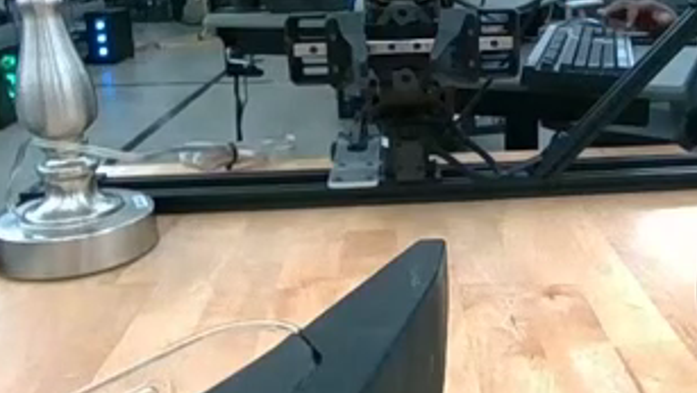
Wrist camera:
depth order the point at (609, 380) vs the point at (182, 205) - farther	the point at (182, 205)
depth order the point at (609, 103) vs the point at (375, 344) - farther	the point at (609, 103)
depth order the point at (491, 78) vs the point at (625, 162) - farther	the point at (625, 162)
